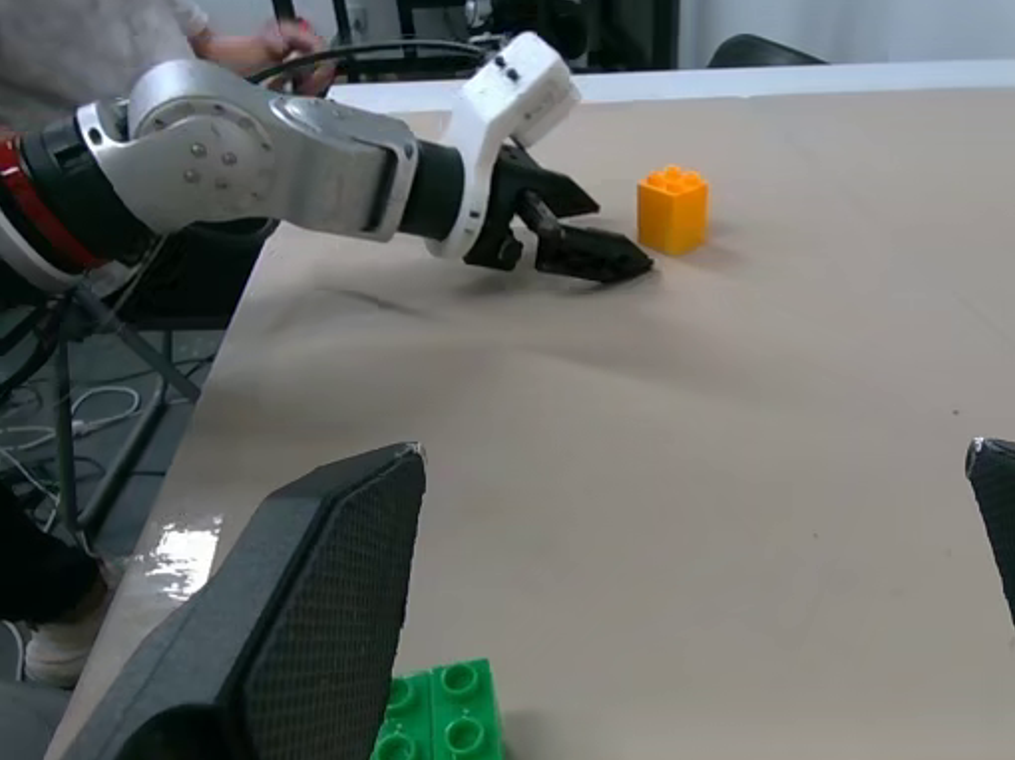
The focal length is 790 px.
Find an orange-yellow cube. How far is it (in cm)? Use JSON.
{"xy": [669, 195], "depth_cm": 45.3}
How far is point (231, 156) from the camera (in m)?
0.33
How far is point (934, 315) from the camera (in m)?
0.41
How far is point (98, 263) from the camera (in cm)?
33.8
